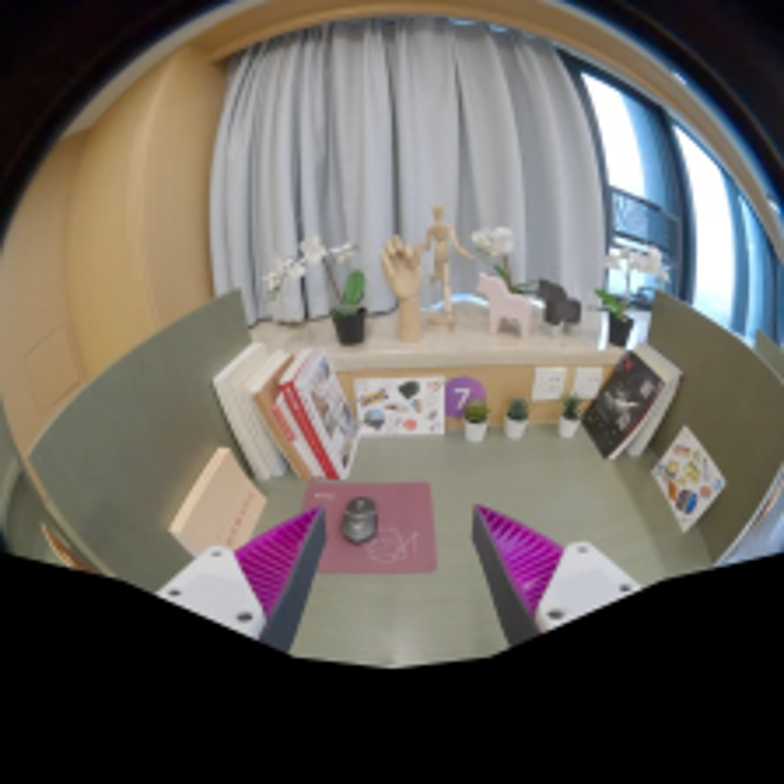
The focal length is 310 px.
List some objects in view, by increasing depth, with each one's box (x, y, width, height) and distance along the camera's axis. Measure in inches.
1. book: [168, 448, 98, 108]; 18.3 in
2. dark pink mat: [301, 483, 137, 91]; 19.5 in
3. book: [280, 350, 60, 130]; 21.0 in
4. book: [245, 350, 67, 130]; 21.7 in
5. book: [581, 350, 84, 108]; 22.9 in
6. book: [294, 350, 66, 130]; 23.8 in
7. white orchid plant: [262, 234, 102, 81]; 24.5 in
8. book: [214, 343, 73, 137]; 24.8 in
9. wooden hand model: [382, 234, 38, 109]; 25.4 in
10. small potted plant: [560, 396, 24, 42]; 26.3 in
11. white orchid plant: [472, 228, 56, 66]; 27.1 in
12. small potted plant: [504, 399, 24, 42]; 27.2 in
13. pink horse figurine: [476, 273, 56, 63]; 27.5 in
14. wooden mannequin figure: [416, 203, 56, 126]; 27.6 in
15. small potted plant: [462, 399, 28, 42]; 28.1 in
16. purple round sign: [444, 378, 42, 42]; 28.4 in
17. book: [354, 378, 90, 60]; 29.3 in

